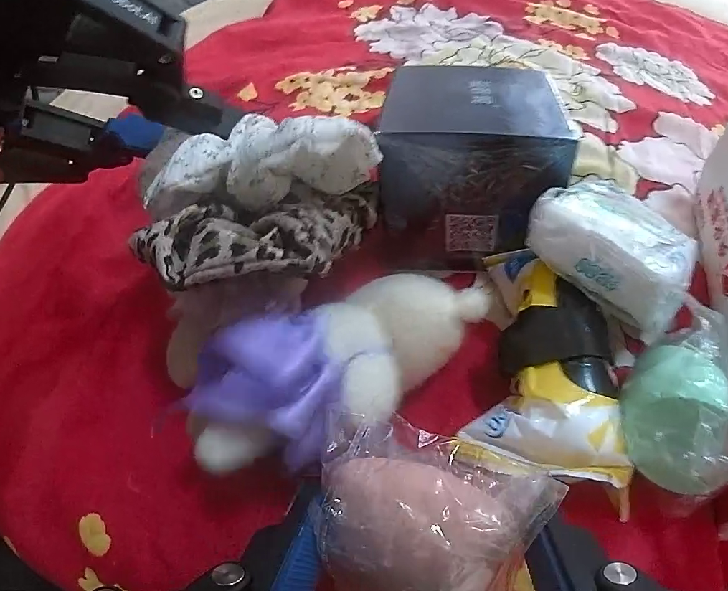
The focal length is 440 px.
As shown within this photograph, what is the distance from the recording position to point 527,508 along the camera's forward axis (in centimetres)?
8.4

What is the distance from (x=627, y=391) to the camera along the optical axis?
0.373ft

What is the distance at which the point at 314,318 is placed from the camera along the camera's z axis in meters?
0.135

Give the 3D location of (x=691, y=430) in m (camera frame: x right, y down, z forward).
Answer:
(0.086, 0.033, 0.090)

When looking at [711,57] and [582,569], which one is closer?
[582,569]

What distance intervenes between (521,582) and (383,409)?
70mm

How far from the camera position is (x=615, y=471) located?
0.345ft

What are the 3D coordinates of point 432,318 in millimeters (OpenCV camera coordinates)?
(22, 7, 139)

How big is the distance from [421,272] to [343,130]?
0.085 metres

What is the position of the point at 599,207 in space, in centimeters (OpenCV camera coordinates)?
(7.8, -3.3, 13.3)

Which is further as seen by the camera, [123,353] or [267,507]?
[123,353]

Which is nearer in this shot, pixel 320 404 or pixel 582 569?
pixel 582 569

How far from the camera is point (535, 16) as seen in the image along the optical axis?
1.208 feet

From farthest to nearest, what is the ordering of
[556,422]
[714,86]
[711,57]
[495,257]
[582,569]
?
[711,57], [714,86], [495,257], [556,422], [582,569]

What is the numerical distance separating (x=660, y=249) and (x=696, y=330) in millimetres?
29

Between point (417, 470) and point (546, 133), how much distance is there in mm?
121

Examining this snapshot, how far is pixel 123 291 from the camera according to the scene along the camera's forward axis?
20.8 centimetres

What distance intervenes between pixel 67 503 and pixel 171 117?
0.536 feet

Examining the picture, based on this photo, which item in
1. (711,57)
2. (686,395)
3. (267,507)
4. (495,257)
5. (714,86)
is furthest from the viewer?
(711,57)

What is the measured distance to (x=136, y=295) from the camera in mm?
203

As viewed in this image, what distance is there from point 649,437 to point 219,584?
0.377 feet

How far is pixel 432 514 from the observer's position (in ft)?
0.279

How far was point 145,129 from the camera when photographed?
0.169 m
